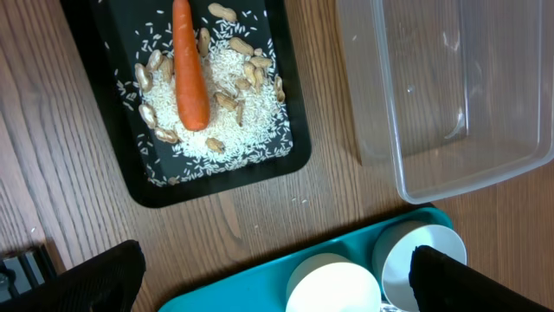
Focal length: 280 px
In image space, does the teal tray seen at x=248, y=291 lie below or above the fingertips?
Below.
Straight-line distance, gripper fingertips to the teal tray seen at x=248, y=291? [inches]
11.6 inches.
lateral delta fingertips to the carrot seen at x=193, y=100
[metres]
0.081 metres left.
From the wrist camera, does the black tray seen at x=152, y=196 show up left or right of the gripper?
Left.
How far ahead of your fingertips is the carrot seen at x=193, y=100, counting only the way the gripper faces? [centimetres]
19.3 centimetres.
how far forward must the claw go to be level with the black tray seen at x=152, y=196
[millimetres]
176 millimetres.
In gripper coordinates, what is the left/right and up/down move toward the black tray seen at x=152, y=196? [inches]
5.2 inches left, then 3.8 inches down.
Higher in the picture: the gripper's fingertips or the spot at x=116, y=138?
The spot at x=116, y=138.
